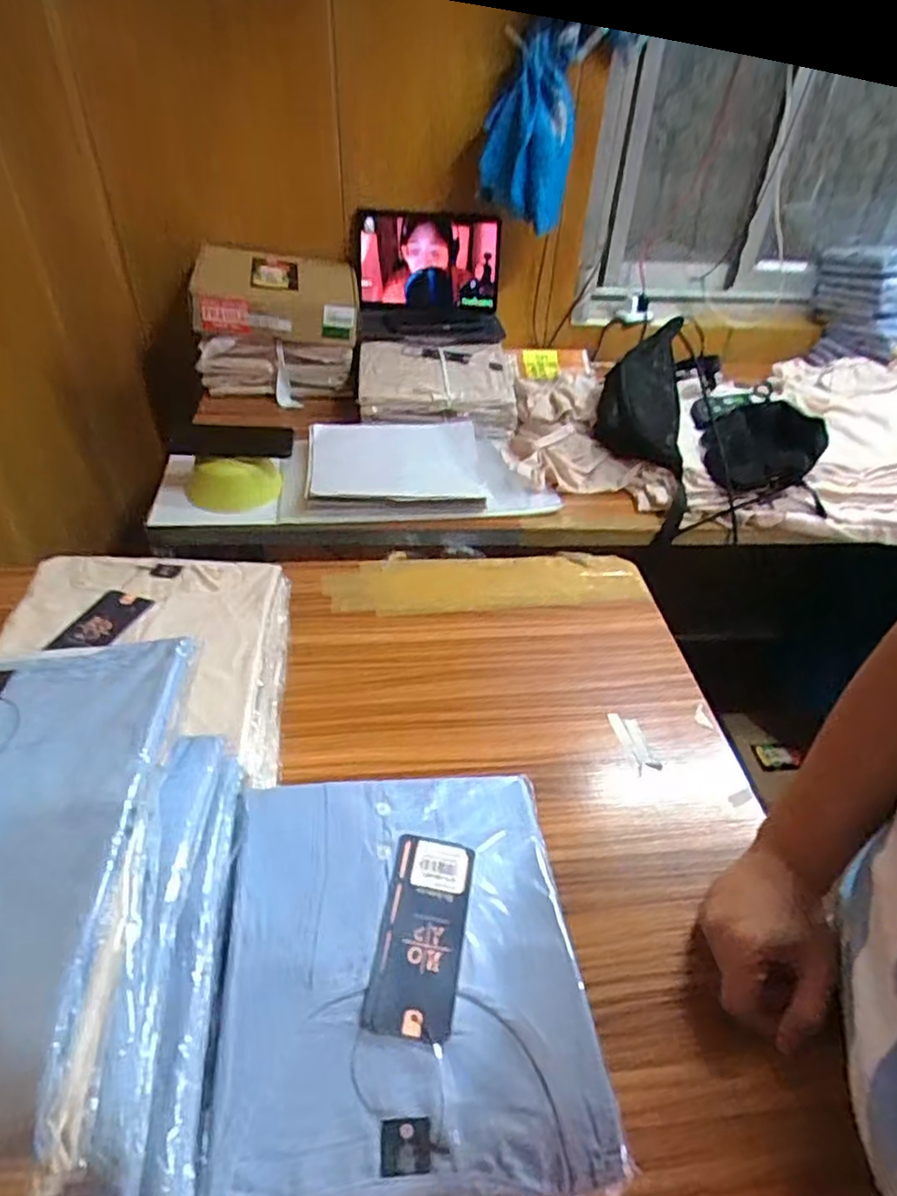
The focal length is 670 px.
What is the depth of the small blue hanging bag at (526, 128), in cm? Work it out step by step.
Edges: (545, 21), (513, 217)
Physical span: about 33.0 cm
Span in pixels = sqrt((545 - 513)^2 + (217 - 21)^2) = 199 px
Distance = focal length * physical span / span in pixels = 670 * 33.0 / 199 = 111.1 cm
